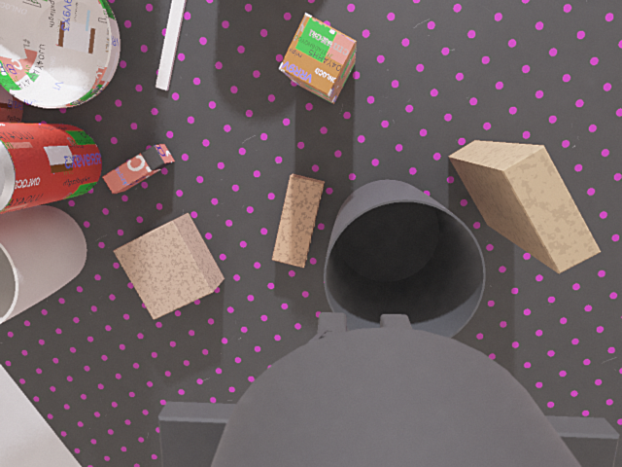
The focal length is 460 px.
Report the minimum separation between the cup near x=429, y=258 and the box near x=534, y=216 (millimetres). 30
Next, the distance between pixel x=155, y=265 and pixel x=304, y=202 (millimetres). 142
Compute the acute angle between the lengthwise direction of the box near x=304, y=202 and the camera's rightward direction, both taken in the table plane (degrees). 77
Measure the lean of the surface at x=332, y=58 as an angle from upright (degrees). 90
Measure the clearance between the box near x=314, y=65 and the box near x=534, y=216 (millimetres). 109
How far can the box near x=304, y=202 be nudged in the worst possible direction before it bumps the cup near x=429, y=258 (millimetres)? 17
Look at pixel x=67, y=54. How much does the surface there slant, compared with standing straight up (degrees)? 90
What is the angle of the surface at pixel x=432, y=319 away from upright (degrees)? 0
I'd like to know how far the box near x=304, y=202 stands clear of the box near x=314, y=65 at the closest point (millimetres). 67
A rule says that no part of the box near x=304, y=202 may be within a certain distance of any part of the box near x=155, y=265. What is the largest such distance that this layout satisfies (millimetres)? 56
